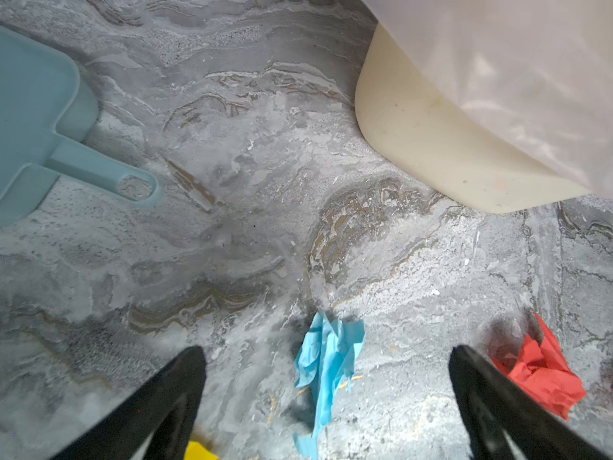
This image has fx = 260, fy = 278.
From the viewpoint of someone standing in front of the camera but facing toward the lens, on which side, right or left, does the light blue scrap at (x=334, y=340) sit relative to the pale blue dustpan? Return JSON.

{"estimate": "left"}

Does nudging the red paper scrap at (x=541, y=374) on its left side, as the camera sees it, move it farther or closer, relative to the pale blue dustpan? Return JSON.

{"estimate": "farther"}

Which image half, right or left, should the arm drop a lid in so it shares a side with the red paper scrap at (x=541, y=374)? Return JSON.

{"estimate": "right"}

